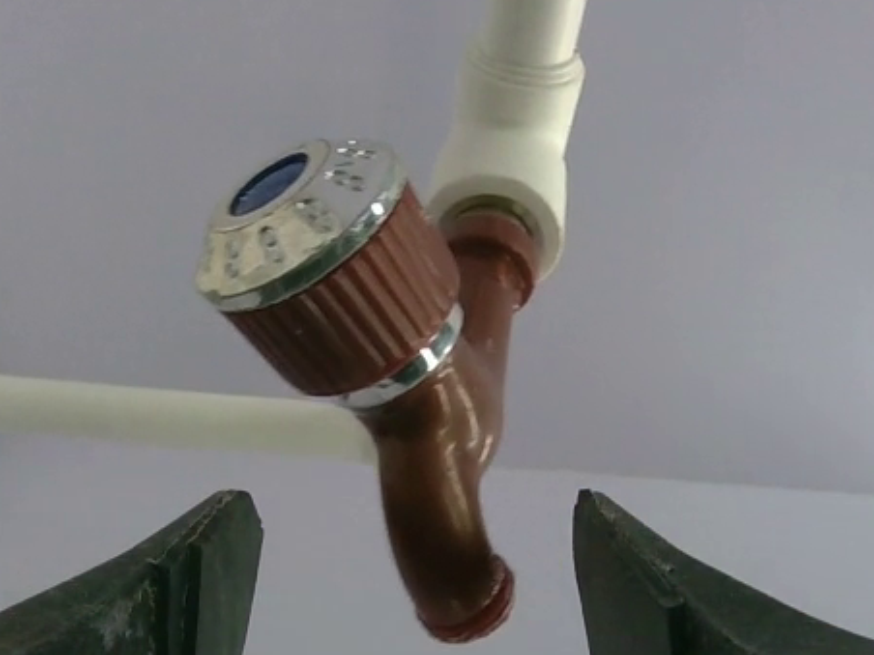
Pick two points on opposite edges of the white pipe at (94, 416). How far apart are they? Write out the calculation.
Physical size ≈ 2.2 cm
Edges: (93, 437), (97, 385)
Size in the image = sqrt((97 - 93)^2 + (437 - 385)^2) = 52 px
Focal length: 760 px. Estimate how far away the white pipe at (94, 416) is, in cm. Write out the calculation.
Distance from the camera = focal length * physical size / size in the image = 760 * 2.2 / 52 = 32.2 cm
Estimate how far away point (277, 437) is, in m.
0.314
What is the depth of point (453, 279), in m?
0.128
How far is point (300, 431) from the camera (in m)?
0.314
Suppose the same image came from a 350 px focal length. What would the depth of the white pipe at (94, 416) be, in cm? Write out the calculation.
Distance from the camera = focal length * physical size / size in the image = 350 * 2.2 / 52 = 14.8 cm
